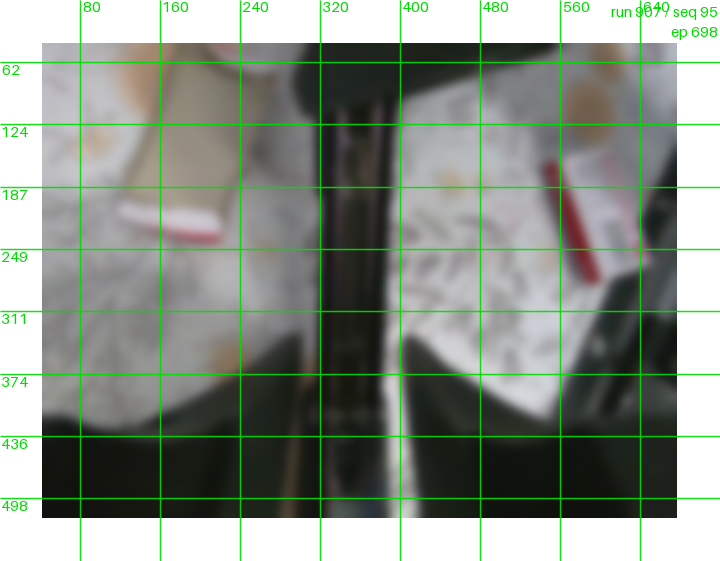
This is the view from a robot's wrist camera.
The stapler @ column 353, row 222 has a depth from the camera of 0.132 m.
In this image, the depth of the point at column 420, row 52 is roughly 0.104 m.
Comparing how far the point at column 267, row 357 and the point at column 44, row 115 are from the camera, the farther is the point at column 44, row 115.
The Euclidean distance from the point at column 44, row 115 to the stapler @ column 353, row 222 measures 0.127 m.
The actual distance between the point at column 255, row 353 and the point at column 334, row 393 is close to 0.050 m.
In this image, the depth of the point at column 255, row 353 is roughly 0.171 m.
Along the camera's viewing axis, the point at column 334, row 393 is 0.135 m out.
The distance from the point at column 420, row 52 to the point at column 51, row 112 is 0.142 m.
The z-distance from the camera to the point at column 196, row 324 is 0.165 m.
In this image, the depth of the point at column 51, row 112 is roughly 0.156 m.
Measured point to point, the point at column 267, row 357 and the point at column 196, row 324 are 0.059 m apart.
